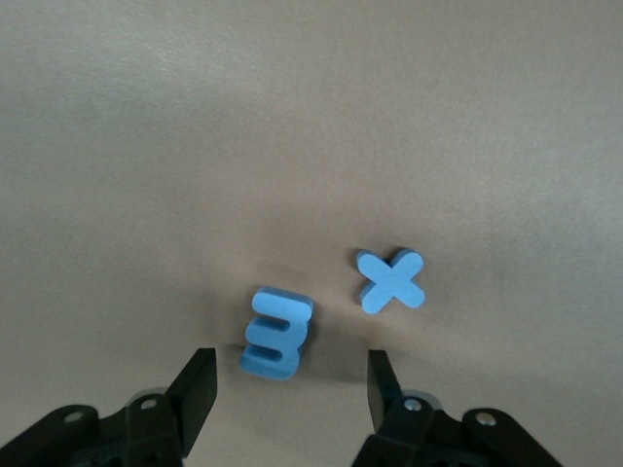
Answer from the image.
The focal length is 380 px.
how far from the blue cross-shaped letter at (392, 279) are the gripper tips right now about 65 mm
